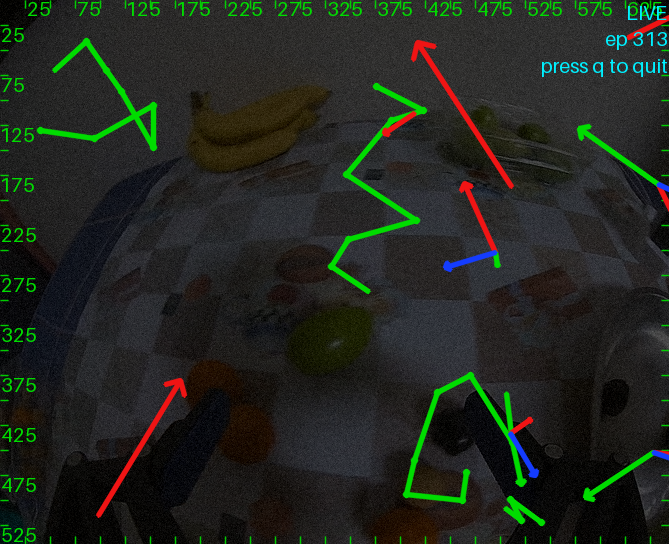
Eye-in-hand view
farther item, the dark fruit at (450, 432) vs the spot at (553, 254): spot at (553, 254)
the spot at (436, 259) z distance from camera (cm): 21.0
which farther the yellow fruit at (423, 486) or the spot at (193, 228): spot at (193, 228)
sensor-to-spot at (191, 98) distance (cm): 32.0
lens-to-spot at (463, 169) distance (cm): 27.7
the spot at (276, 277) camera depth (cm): 22.7
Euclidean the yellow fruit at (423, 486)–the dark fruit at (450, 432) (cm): 3.3
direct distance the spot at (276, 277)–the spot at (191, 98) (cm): 32.5
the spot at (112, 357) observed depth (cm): 21.0
